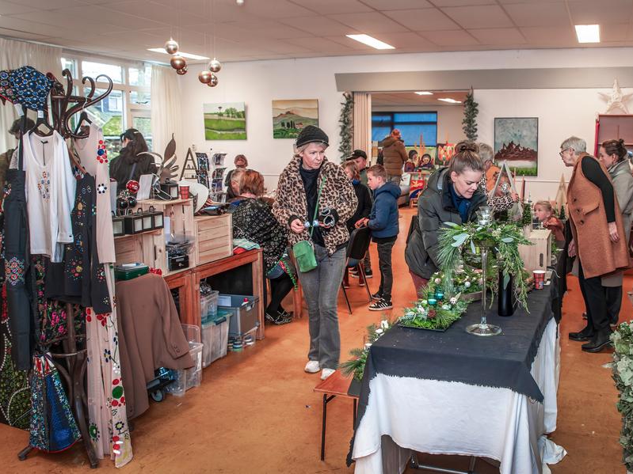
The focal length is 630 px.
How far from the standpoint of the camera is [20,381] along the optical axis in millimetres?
3661

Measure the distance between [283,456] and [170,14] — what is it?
5.14m

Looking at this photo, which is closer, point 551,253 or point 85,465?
point 85,465

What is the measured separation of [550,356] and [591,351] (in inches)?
78.3

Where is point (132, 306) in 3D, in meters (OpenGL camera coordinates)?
(-1.06, -0.40, -3.67)

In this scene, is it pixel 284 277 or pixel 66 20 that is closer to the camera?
pixel 284 277

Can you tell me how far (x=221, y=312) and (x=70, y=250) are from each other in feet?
6.20

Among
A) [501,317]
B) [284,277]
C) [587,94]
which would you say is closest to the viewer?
[501,317]

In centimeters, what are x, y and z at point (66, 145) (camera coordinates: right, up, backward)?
(-126, 46, -319)

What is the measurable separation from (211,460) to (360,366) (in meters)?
1.06

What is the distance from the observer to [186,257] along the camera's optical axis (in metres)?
4.37

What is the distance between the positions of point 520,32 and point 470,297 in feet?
19.1

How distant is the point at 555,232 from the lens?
19.8 feet

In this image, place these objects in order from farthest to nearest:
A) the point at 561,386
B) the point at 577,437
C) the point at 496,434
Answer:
1. the point at 561,386
2. the point at 577,437
3. the point at 496,434

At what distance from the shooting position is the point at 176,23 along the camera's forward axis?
288 inches

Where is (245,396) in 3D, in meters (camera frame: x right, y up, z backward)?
(-0.47, -1.05, -4.19)

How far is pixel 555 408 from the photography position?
340 cm

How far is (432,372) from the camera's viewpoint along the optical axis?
2.41 m

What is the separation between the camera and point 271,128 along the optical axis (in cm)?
1106

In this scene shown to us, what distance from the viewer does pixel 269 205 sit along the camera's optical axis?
5.60 m

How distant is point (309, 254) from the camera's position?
4039 millimetres

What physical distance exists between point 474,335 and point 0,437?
2.80m

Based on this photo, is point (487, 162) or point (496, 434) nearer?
point (496, 434)
